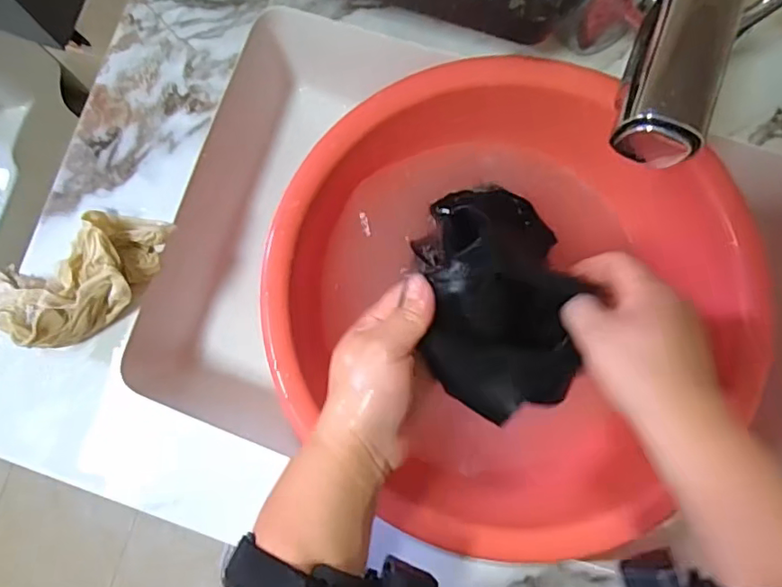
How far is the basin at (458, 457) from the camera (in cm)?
44.1
